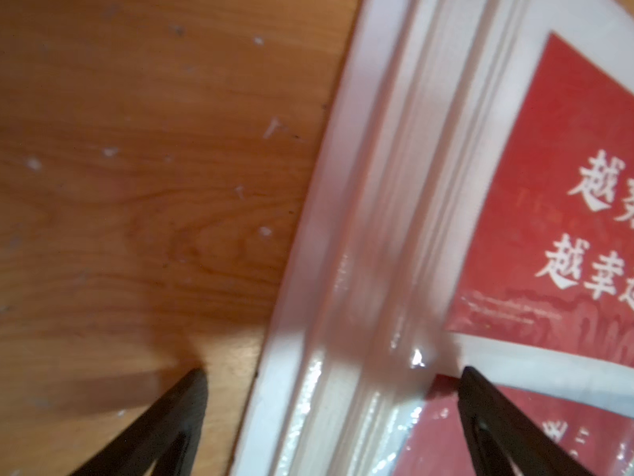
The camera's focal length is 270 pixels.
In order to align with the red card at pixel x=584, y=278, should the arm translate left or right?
Pretty sure it's right.

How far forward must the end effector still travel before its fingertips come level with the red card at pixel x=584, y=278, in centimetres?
Roughly 2.7 cm ahead of the tips.

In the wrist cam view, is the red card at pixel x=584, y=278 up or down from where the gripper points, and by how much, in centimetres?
Moving 2.3 cm up aligns it.

